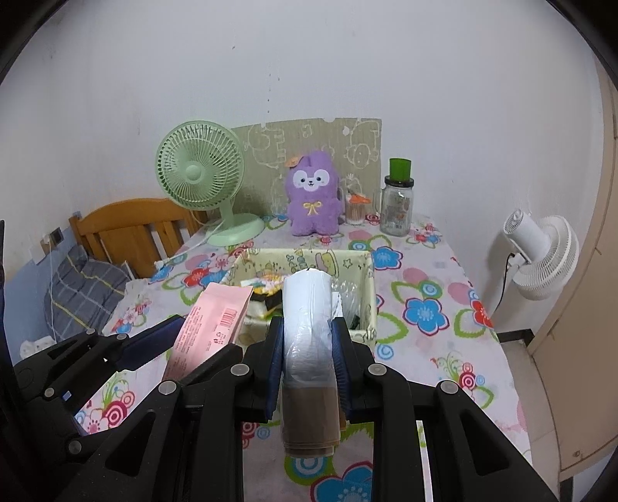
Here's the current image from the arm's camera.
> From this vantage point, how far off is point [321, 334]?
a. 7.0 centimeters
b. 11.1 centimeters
b. 11.1 centimeters
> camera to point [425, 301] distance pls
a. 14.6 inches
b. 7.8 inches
a. 14.6 inches
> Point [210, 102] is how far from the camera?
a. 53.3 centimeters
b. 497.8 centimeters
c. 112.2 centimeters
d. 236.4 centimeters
a. 53.3 centimeters
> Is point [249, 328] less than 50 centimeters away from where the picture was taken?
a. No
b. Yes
b. Yes
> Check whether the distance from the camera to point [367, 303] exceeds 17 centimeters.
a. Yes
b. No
a. Yes
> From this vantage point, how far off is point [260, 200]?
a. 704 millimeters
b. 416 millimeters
a. 704 millimeters
